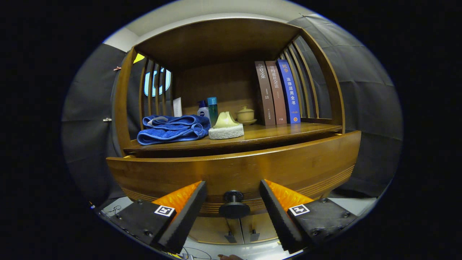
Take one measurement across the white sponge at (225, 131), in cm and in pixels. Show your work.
Physical size ≈ 7.1 cm
Edges: (208, 134), (243, 129)
Apparent size = √((243 - 208)² + (134 - 129)²) = 35 px
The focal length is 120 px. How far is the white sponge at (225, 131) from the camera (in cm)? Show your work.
Depth = focal length · physical size / apparent size = 120 · 7.1 / 35 = 24.3 cm
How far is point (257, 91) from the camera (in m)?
0.42
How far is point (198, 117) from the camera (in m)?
0.30
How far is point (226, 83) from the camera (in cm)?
50.9
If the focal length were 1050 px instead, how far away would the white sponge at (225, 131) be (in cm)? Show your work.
Depth = focal length · physical size / apparent size = 1050 · 7.1 / 35 = 213.0 cm
